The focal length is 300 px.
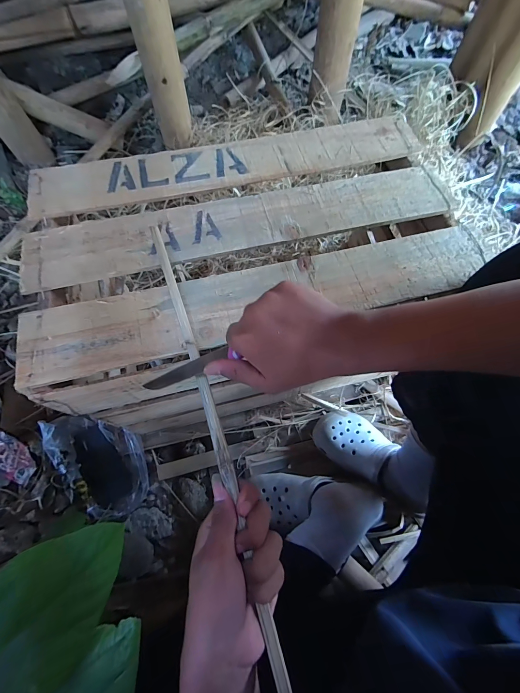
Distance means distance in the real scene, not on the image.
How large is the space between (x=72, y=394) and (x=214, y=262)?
533mm

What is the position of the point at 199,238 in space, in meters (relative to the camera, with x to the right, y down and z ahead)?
(-0.080, -0.142, 0.398)

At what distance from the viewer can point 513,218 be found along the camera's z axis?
98.4 cm

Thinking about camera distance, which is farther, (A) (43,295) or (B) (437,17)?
(B) (437,17)

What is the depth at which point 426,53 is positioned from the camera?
121.7 centimetres

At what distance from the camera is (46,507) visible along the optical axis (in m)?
0.622

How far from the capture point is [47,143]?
3.237ft

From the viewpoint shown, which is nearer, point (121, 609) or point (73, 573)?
point (73, 573)

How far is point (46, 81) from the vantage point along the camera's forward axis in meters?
1.085

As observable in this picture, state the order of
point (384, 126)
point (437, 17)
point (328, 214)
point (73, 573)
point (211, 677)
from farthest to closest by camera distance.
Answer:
1. point (437, 17)
2. point (384, 126)
3. point (328, 214)
4. point (73, 573)
5. point (211, 677)

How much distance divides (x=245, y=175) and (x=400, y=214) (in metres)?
0.230

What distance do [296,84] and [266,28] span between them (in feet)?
1.048

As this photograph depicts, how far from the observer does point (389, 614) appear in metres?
0.270

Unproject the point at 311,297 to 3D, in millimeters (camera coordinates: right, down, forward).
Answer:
(45, -42, 263)

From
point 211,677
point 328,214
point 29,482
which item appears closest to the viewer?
point 211,677

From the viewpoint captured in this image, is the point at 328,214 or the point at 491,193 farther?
the point at 491,193

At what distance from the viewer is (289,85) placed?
3.587ft

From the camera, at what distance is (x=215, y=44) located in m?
1.008

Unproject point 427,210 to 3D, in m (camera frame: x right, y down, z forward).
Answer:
(0.234, -0.188, 0.419)

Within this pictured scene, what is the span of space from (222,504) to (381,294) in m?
0.291

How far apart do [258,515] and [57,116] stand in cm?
120.9

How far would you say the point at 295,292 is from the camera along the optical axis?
0.864 feet

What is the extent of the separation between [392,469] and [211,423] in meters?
0.411
